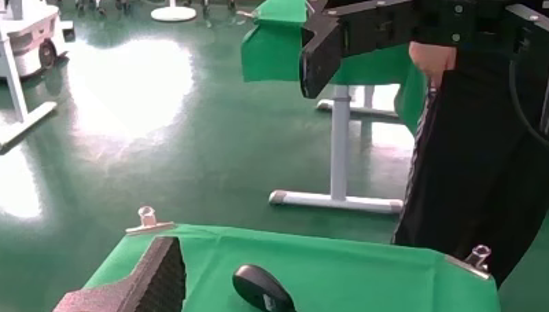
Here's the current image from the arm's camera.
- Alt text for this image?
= A black computer mouse on a green-covered table in a room with a glossy green floor.
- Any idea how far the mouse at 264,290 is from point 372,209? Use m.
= 1.54
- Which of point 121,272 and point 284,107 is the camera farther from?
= point 284,107
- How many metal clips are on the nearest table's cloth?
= Two metal clips are visible on the nearest table's cloth.
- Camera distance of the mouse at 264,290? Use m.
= 0.77
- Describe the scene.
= A black computer mouse lies on a table covered with a green cloth, which is clipped at the corners. Dark gripper or robot parts show at the lower left and upper right, and someone in dark clothing stands on the right. Behind them is a shiny green floor with another green-covered table and some white equipment.
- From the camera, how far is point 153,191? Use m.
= 2.45
